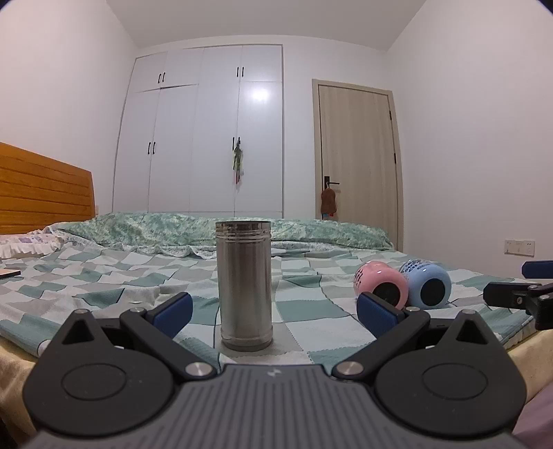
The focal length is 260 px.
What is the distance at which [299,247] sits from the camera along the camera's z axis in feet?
3.57

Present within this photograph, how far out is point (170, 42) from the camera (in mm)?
2240

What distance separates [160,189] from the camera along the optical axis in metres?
2.26

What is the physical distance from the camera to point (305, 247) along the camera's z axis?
1.09m

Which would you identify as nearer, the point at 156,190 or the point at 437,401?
the point at 437,401

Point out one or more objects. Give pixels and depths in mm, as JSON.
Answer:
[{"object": "pink cup", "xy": [380, 283], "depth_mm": 354}, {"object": "steel cup", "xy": [244, 285], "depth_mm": 268}]

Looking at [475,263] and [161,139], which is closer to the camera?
[475,263]

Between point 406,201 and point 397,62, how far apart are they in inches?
62.32

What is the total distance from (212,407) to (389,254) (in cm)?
103.6

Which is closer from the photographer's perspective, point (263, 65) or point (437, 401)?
point (437, 401)

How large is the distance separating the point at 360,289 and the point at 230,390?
0.35 m

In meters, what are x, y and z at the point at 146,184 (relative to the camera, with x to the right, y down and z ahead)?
(-1.266, -0.442, 2.256)

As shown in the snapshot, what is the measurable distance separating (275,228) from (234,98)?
68.97 inches

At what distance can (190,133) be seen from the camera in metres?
2.27

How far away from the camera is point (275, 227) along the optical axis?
3.850 ft

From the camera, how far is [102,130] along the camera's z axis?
193.1 centimetres

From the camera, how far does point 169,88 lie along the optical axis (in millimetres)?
2252

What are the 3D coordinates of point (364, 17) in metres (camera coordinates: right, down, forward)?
(0.920, -2.230, 1.887)
